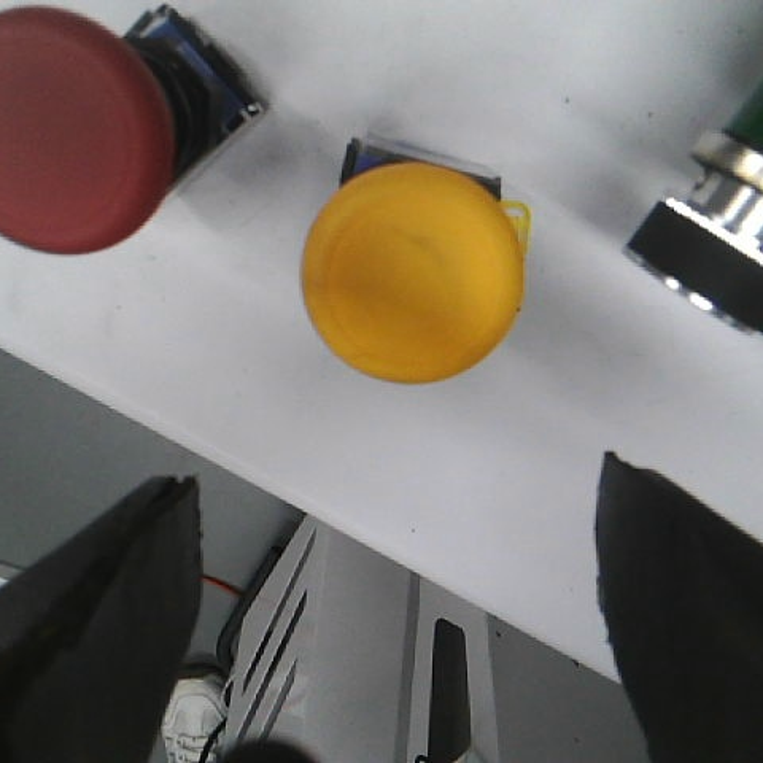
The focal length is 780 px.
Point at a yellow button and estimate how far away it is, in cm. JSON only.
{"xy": [414, 271], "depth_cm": 13.0}
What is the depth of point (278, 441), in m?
0.223
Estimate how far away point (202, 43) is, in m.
0.177
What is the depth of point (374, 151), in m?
0.178
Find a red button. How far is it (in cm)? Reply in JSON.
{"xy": [50, 115], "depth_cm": 12.2}
